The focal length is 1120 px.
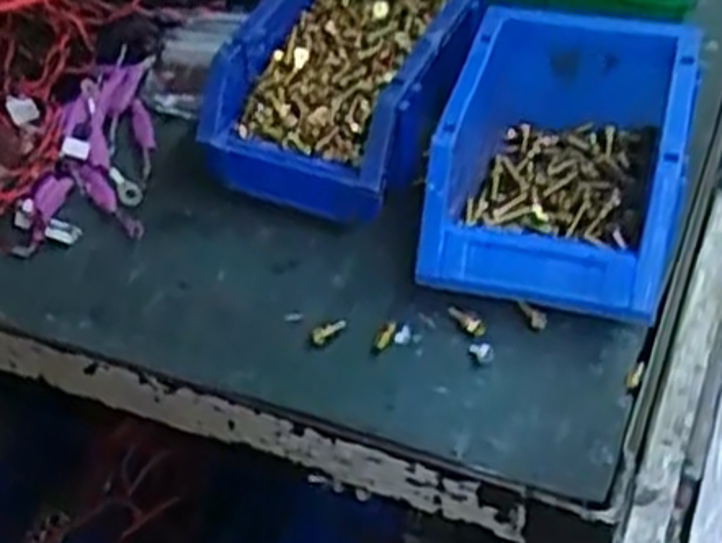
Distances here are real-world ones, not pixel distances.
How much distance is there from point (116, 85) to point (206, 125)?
11.5cm

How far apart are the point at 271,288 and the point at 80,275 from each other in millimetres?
99

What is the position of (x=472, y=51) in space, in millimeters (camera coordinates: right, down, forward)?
(55, -109, 554)

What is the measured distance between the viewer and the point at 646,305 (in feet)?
1.615

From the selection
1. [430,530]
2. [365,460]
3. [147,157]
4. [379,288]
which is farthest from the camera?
[430,530]

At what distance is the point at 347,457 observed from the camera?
1.585 feet

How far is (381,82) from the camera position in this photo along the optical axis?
56.2cm

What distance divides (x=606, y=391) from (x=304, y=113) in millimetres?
198

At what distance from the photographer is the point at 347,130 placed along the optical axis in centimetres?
54.6

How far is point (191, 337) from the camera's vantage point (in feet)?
1.691

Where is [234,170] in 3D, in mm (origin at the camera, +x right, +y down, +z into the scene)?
(-64, -51, 561)

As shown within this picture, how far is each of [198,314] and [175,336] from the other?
0.053 ft

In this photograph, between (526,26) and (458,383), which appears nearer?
(458,383)

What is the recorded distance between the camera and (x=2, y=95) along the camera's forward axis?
612mm

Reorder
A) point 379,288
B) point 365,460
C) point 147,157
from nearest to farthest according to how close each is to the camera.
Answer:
point 365,460 < point 379,288 < point 147,157

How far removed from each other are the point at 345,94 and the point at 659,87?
0.156 metres

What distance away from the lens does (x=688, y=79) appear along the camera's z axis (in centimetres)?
55.6

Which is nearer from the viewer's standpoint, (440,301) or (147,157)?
(440,301)

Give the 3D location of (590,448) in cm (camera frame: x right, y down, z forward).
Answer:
(9.4, 7.3, 46.7)

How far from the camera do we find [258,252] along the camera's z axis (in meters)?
0.558

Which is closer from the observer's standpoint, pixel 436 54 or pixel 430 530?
pixel 436 54

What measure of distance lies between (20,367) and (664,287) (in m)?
0.304

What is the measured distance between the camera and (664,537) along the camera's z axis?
1.531 feet
